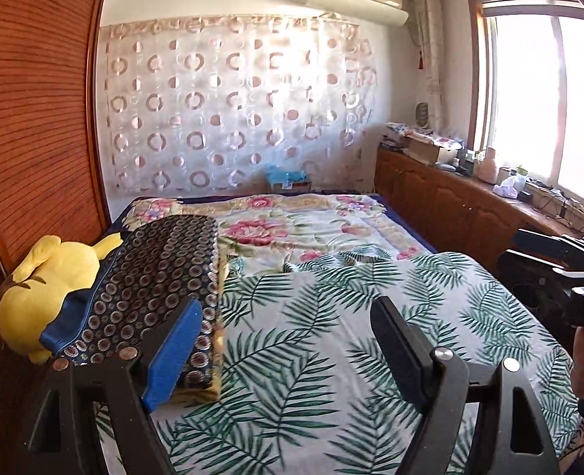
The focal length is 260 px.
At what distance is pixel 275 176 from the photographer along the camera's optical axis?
198.3 cm

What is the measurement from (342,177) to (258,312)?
2036 millimetres

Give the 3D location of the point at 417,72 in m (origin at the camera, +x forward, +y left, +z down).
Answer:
(1.859, -1.180, -1.519)

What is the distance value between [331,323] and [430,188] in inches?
64.58

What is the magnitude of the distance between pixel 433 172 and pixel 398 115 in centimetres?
83.6

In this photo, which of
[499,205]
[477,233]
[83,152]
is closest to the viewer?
[83,152]

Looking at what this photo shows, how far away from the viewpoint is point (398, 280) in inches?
16.37

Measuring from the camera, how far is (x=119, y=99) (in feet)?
4.773

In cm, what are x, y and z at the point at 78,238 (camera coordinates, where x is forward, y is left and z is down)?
(76.7, 83.0, 0.7)

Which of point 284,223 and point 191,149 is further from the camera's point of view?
point 191,149

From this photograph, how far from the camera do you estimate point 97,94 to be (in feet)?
4.478

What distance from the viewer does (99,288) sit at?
247 millimetres

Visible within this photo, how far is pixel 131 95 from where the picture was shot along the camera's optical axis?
1475 mm

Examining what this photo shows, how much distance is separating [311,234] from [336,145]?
1233mm

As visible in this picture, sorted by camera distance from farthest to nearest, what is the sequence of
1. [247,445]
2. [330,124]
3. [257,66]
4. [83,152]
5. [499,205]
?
1. [330,124]
2. [257,66]
3. [499,205]
4. [83,152]
5. [247,445]

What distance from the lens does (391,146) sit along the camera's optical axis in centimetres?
203.6

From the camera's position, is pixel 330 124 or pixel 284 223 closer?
pixel 284 223

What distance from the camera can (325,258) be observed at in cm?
94.5

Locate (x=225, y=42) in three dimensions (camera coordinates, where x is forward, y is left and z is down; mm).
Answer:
(1491, 480, -1437)

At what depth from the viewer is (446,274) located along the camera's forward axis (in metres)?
0.430

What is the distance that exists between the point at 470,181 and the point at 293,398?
5.390 ft

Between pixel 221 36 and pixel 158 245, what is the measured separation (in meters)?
1.891

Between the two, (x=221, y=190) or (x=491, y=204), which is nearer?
(x=491, y=204)
